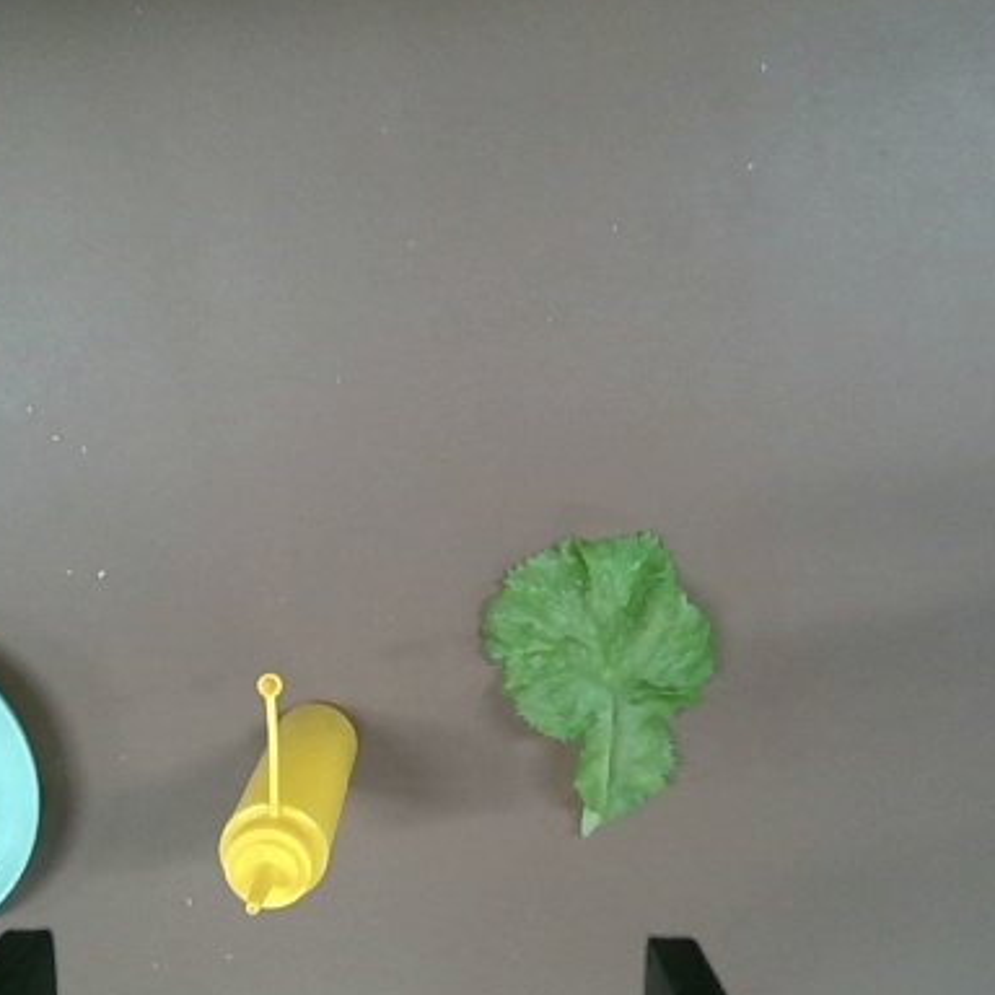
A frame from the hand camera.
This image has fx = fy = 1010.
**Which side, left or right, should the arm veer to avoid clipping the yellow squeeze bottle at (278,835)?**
Right.

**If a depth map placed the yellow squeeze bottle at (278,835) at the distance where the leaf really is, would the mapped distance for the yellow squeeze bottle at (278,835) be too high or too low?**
Too high.

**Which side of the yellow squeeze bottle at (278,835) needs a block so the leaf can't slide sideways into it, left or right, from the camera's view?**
Right.

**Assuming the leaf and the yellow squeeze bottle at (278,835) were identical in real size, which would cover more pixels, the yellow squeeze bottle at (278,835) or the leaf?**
The yellow squeeze bottle.

